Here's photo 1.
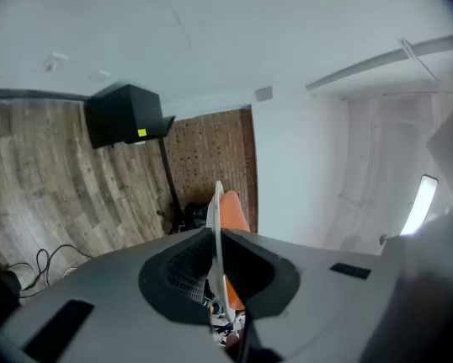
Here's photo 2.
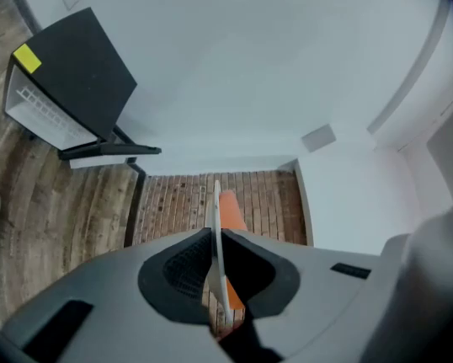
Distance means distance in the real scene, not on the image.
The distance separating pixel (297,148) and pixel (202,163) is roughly 73cm.
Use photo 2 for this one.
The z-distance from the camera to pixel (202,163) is 95cm.
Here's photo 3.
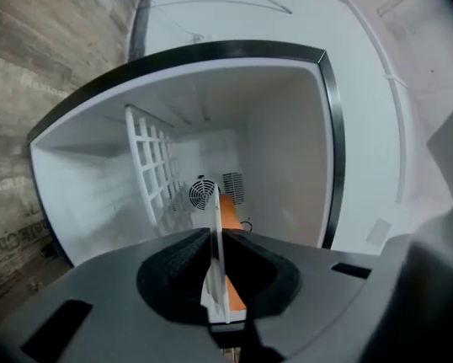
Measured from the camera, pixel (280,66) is 8cm away.
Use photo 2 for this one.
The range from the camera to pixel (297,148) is 87cm.
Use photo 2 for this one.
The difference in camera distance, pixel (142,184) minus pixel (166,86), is 56cm.
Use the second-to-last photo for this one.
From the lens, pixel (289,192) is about 98cm away.
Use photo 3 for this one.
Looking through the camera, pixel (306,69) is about 8cm away.
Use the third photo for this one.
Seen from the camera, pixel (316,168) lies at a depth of 14cm.
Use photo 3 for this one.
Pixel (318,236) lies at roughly 15cm from the camera.
